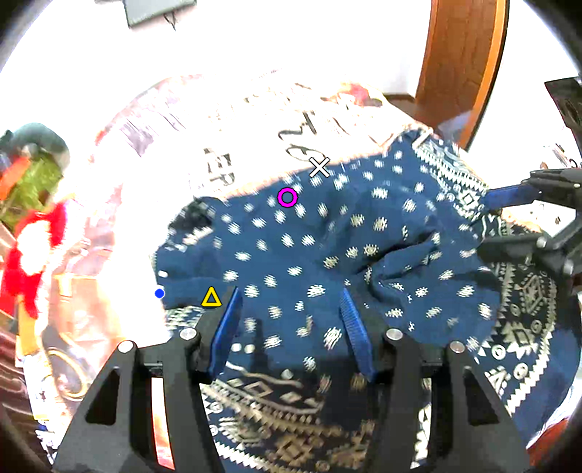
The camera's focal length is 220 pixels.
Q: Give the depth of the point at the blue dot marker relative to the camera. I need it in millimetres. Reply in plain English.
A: It's roughly 238 mm from the lens.
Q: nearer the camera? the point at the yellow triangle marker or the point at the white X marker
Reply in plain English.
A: The point at the yellow triangle marker is closer to the camera.
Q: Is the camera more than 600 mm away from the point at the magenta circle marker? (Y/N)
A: N.
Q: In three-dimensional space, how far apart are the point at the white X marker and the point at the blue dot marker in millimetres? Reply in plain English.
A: 253 mm
